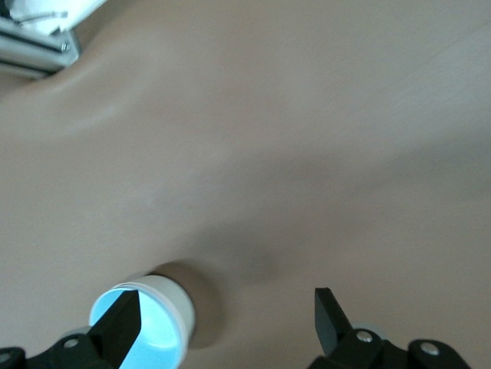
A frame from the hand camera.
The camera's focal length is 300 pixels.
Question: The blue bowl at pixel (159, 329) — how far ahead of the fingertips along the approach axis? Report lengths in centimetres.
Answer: Approx. 17.3 cm.

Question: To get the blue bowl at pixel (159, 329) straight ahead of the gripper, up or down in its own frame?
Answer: Down.

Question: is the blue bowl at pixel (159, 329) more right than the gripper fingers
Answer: Nope.

